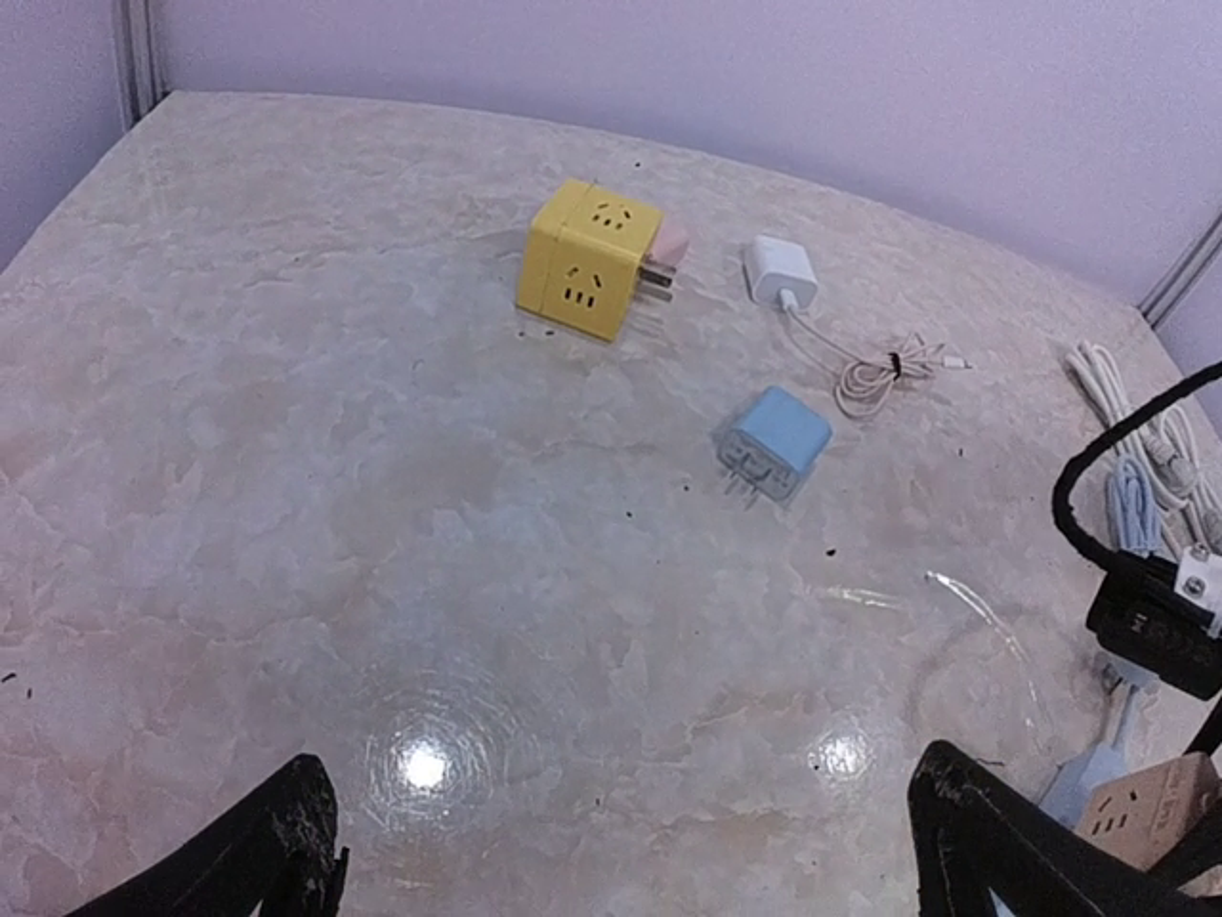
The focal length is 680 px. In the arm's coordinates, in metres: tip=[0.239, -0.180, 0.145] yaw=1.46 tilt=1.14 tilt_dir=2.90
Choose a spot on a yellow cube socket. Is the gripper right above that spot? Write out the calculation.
Yellow cube socket: pixel (592, 237)
Going straight down, the gripper lands at: (510, 857)
Offset right in the image ≈ 0.014 m
Offset up in the image ≈ 0.266 m
Image right, in the arm's axes = (cos(yaw), sin(yaw)) = (cos(1.46), sin(1.46)) = (0.111, 0.994)
Image up, in the arm's axes = (-sin(yaw), cos(yaw)) = (-0.994, 0.111)
Move = offset right × image right + offset up × image up = 0.014 × (0.111, 0.994) + 0.266 × (-0.994, 0.111) = (-0.263, 0.043) m
Target = tip + move = (0.239, -0.180) + (-0.263, 0.043) = (-0.024, -0.137) m
Distance to move = √((-0.263)² + 0.043²) = 0.266 m
Lined up (within 0.02 m)? 0.266 ≥ 0.02, so no
